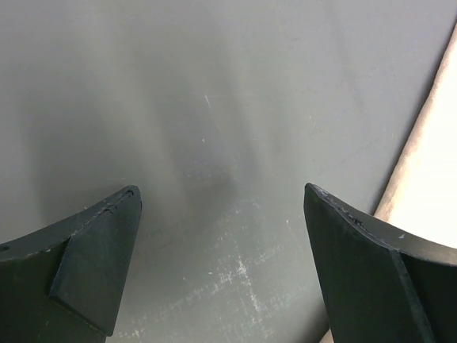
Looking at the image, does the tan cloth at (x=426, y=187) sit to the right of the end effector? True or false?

true

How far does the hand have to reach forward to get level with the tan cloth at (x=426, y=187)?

I'd say 0.050m.

